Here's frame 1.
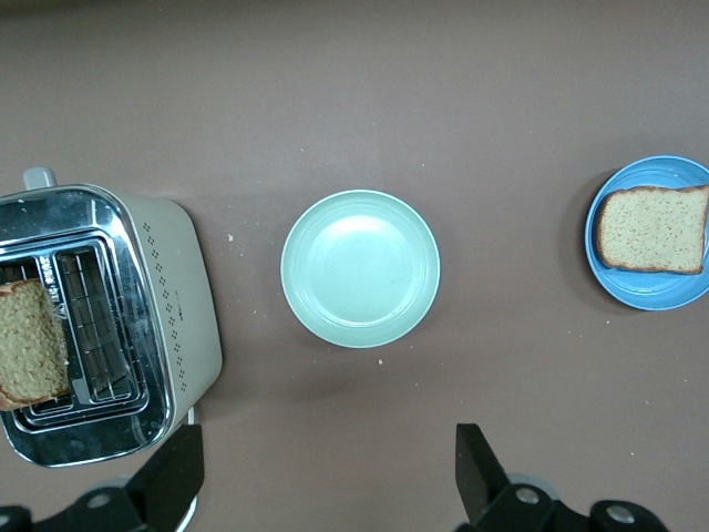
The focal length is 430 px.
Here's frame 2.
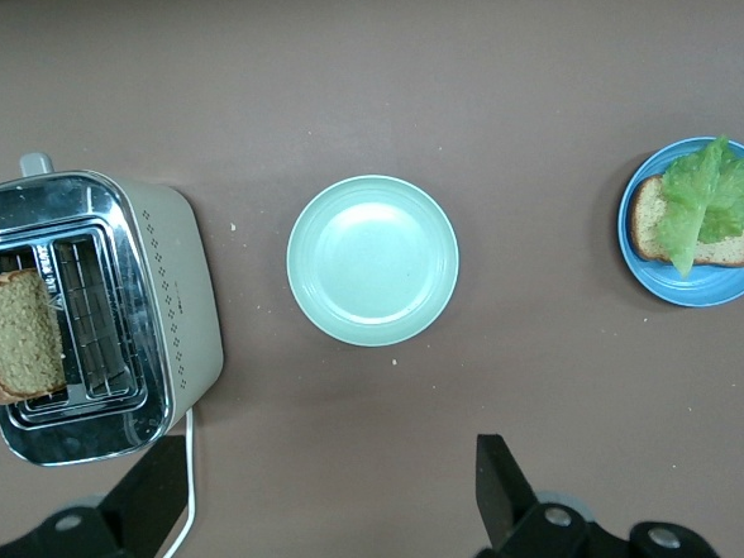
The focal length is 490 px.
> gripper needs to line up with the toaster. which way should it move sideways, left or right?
Left
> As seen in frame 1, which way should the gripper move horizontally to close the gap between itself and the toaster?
Left
